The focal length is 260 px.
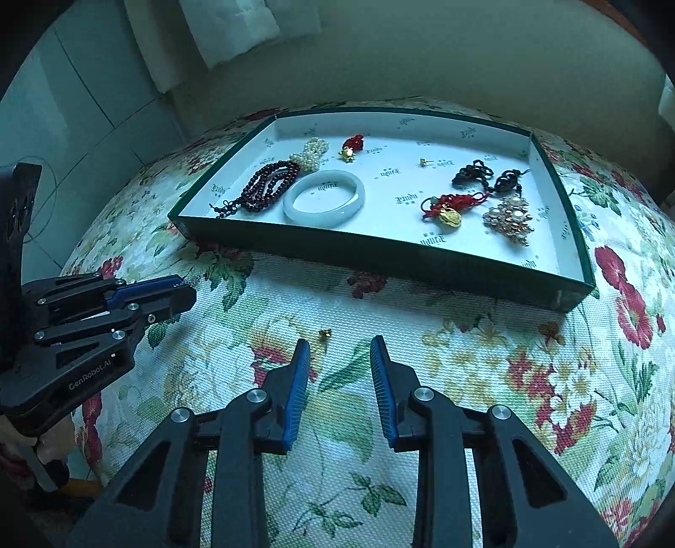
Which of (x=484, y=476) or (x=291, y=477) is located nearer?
(x=484, y=476)

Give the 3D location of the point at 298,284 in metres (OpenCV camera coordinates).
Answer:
(-0.028, 0.002, 0.172)

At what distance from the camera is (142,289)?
124 mm

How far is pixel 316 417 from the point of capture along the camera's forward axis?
0.122 meters

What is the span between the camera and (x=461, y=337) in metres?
0.133

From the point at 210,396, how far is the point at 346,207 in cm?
16.3

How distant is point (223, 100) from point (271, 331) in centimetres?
69.4

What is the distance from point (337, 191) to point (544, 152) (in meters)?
0.215

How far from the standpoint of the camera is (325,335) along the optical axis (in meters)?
0.146

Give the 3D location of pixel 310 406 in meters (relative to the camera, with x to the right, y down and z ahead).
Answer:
(-0.016, 0.067, 0.127)

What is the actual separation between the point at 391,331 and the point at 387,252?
45 millimetres

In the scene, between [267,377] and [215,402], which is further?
[215,402]

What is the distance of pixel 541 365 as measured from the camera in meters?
0.112

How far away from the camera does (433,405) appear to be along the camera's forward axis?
0.232ft

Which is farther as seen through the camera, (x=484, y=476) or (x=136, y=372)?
(x=136, y=372)

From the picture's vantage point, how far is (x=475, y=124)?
8.68 inches

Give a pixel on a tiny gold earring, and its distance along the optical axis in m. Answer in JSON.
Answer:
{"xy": [325, 334], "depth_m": 0.145}

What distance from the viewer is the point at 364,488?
3.84 inches
